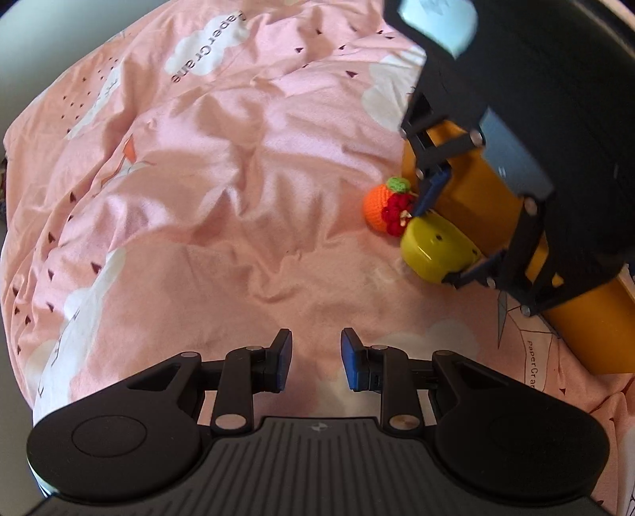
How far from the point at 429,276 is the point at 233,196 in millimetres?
170

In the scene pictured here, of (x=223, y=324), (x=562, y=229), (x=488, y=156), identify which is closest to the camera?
(x=562, y=229)

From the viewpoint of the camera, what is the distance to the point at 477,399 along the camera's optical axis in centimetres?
6.3

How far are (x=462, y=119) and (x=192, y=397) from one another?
16.4 cm

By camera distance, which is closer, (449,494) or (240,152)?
(449,494)

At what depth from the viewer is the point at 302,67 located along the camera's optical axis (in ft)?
1.09

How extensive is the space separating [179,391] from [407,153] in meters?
0.24

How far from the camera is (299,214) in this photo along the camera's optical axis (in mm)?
248

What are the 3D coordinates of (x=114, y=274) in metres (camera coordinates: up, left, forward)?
(-0.006, 0.149, 0.180)

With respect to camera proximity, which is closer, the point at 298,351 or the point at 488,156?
the point at 488,156

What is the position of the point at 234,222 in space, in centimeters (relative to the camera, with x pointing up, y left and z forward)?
(3.7, 7.1, 24.0)

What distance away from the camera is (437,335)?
0.21 metres

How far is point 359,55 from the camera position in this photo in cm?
31.8

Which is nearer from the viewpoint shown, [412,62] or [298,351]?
[298,351]

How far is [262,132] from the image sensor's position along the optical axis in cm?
29.2

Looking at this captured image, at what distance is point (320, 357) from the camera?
0.22m

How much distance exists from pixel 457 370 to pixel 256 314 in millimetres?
166

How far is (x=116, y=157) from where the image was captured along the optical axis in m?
0.31

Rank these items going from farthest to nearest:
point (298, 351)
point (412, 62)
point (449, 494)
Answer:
point (412, 62)
point (298, 351)
point (449, 494)

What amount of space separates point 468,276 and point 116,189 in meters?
0.31

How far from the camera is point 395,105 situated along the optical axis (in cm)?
28.3

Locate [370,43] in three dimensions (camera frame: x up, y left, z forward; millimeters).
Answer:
(321, -75, 336)

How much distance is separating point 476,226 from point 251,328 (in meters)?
0.20
